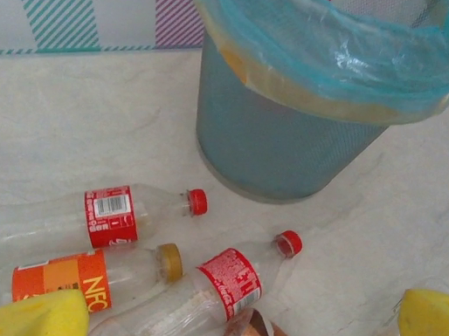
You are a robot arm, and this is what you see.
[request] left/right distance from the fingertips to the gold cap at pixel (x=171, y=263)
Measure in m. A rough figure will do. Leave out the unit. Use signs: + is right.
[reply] -0.07
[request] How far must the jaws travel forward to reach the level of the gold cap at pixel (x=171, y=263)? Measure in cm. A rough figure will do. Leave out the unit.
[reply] 21
